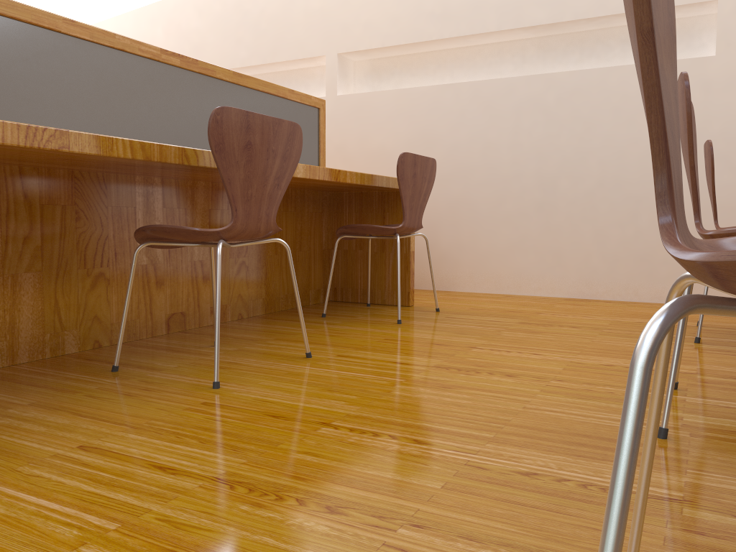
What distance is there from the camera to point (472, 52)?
3.84 meters

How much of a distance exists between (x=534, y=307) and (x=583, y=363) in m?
1.24

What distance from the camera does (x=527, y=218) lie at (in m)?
3.54

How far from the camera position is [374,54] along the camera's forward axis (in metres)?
4.06

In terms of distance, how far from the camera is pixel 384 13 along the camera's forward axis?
152 inches

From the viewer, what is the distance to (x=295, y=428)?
126 centimetres

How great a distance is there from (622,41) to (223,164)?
2735 millimetres

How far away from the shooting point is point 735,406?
1418 millimetres

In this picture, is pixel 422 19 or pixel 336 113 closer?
pixel 422 19

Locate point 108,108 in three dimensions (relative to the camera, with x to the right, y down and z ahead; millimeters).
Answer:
(-850, -551, 2092)

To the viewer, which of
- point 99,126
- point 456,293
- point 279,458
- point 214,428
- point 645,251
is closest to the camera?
point 279,458

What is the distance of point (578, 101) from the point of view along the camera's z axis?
3.36m

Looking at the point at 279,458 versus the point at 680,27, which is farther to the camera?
the point at 680,27

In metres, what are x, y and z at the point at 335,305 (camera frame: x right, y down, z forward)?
(-0.16, 0.15, 3.10)

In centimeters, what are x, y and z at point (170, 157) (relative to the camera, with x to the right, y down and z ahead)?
(-52, -31, 168)

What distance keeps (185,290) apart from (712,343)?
1.87m

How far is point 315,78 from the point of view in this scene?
437 cm

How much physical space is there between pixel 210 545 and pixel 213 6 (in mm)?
4381

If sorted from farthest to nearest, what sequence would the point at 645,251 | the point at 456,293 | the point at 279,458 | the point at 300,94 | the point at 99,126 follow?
1. the point at 456,293
2. the point at 645,251
3. the point at 300,94
4. the point at 99,126
5. the point at 279,458

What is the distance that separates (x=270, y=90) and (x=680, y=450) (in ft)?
7.42

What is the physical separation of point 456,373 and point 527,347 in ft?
1.50

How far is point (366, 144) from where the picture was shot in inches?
156

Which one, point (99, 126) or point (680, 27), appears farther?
point (680, 27)
